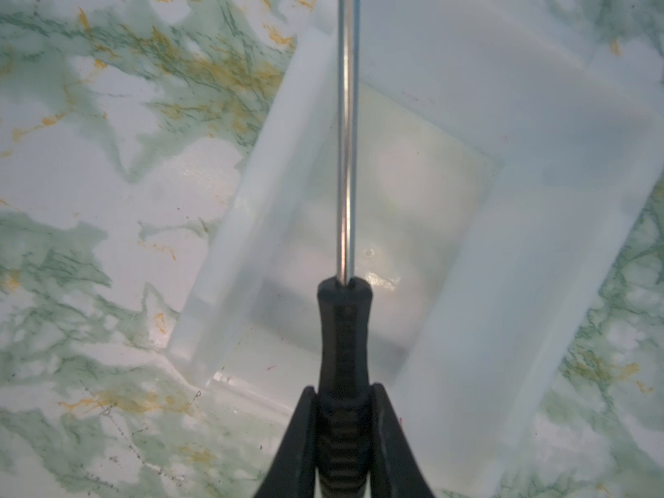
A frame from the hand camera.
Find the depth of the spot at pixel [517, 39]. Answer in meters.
It's roughly 0.087 meters from the lens.
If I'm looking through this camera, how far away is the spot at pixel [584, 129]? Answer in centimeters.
Looks like 10.4 centimeters.
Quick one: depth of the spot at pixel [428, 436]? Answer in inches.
5.0 inches.
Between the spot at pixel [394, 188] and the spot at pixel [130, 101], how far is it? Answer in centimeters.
My estimate is 15.3 centimeters.
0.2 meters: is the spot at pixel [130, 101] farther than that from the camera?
No.
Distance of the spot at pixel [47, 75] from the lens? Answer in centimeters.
Depth: 14.5 centimeters.
